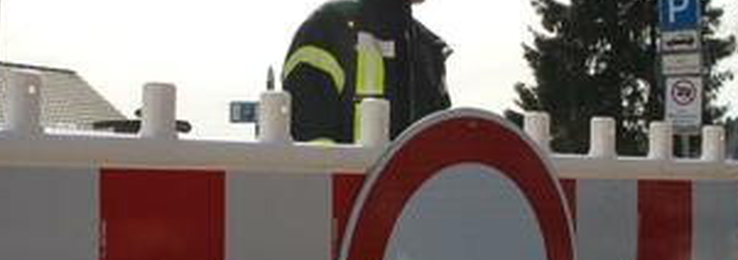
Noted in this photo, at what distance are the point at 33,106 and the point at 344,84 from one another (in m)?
2.13

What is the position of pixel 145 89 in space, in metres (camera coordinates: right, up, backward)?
(-0.35, 0.06, -2.21)

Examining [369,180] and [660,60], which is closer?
[369,180]

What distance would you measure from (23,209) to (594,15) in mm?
44261

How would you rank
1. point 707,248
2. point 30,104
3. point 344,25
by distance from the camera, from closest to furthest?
point 30,104, point 707,248, point 344,25

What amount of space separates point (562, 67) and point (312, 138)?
1651 inches

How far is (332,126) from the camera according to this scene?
159 inches

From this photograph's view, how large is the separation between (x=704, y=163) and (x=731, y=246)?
25 cm

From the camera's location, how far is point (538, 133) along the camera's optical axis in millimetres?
2972

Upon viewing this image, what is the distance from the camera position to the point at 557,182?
286 centimetres

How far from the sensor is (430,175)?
2595 mm

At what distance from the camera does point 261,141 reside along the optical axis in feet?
7.74

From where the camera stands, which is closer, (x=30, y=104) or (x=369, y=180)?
(x=30, y=104)

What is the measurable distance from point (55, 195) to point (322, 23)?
2.17m

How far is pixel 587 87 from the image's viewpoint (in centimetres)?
4494

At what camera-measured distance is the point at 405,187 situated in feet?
8.39

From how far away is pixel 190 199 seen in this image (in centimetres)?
222

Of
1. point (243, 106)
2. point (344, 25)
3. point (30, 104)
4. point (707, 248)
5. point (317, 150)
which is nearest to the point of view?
point (30, 104)

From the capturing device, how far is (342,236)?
2463mm

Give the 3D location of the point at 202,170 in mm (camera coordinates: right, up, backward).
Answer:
(-266, -65, -2239)

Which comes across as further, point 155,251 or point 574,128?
point 574,128

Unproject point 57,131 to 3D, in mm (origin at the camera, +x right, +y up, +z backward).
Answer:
(-459, -2, -2071)

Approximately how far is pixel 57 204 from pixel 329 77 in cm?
208
